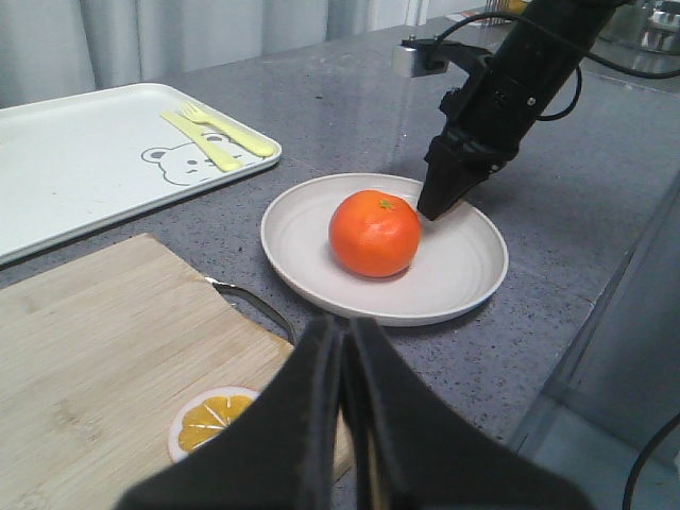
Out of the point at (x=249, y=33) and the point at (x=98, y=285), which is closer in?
Checking the point at (x=249, y=33) against the point at (x=98, y=285), the one with less depth is the point at (x=98, y=285).
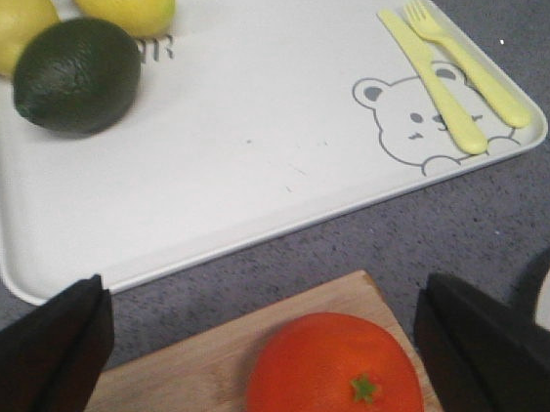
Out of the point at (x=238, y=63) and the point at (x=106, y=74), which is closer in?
Checking the point at (x=238, y=63) against the point at (x=106, y=74), the one with less depth is the point at (x=106, y=74).
